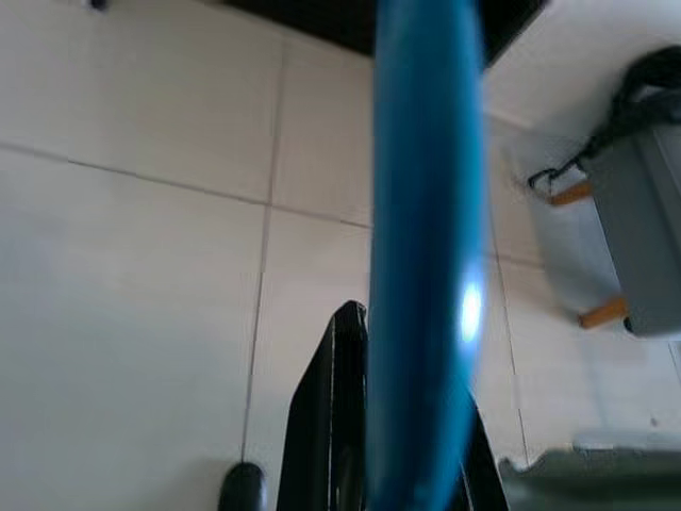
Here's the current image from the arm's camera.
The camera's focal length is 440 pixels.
Measured from the camera, pixel (113,15) sits behind pixel (243,334) by 12.7 centimeters.
Looking through the camera, pixel (264,195) is about 87.1 centimeters away.
Along the camera's viewing axis, pixel (154,169) is 81.2 centimeters out.
From the lens, pixel (649,77) is about 95.3 centimeters away.
Measured from the camera, pixel (436,127) is 5.1 centimeters away.
Pixel (113,15) and pixel (109,65) are 12.3 centimeters apart.
